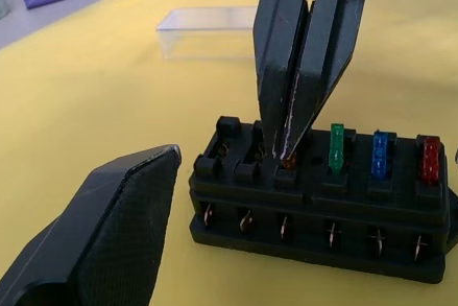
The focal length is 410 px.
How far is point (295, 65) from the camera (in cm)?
13.8
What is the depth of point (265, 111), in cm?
13.7
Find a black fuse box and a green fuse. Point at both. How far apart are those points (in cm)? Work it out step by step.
Black fuse box: at (394, 225), depth ~ 13.5 cm
Green fuse: at (336, 156), depth ~ 14.3 cm
Difference in the image plane ~ 2.9 cm
Depth difference = 14.3 - 13.5 = 0.8 cm
Distance = sqrt(difference in the image plane**2 + depth difference**2) = sqrt(2.9**2 + 0.8**2) = 3.0 cm
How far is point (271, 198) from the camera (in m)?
0.15
